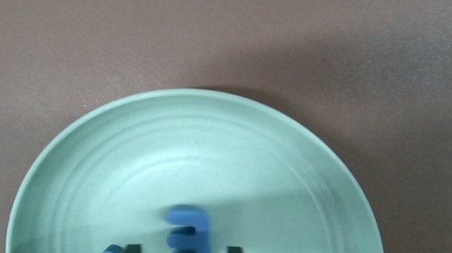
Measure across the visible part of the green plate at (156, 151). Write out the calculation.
Actual span: about 18.7 cm
Edge pixels: (10, 220), (374, 220)
Span in the image = 374 - 10 = 364 px
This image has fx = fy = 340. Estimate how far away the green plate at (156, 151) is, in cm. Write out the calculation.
Depth = focal length * actual span / span in the image = 340 * 18.7 / 364 = 17.5 cm
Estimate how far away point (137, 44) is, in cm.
18.6
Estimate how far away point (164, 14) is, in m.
0.182
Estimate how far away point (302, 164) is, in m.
0.174
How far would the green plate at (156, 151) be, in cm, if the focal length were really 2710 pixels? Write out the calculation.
Depth = focal length * actual span / span in the image = 2710 * 18.7 / 364 = 139.2 cm
